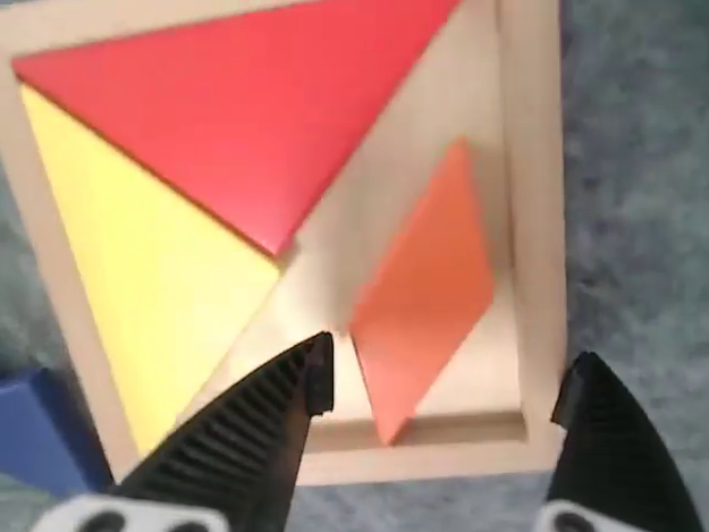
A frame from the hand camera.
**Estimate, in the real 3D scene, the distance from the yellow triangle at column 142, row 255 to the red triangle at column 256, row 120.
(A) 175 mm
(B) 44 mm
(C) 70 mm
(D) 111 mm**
(B)

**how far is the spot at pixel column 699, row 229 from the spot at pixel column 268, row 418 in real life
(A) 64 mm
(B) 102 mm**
(B)

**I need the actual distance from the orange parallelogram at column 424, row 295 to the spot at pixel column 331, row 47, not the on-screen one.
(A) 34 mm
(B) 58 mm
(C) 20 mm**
(B)

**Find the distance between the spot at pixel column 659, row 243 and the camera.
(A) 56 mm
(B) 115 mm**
(B)

